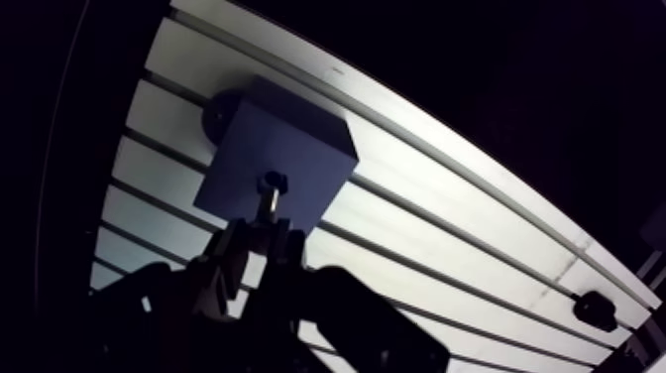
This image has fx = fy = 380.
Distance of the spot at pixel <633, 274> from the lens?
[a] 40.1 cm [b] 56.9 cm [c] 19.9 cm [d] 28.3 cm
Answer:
[a]
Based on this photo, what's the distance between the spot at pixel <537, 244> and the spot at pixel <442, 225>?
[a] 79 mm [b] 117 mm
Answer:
[b]
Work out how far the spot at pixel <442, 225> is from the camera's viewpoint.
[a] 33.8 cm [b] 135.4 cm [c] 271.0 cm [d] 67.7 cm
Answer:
[a]
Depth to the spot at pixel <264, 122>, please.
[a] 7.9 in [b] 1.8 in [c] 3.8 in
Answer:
[a]
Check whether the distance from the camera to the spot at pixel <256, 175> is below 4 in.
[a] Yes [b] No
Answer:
[b]
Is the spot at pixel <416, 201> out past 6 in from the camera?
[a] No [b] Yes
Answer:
[b]
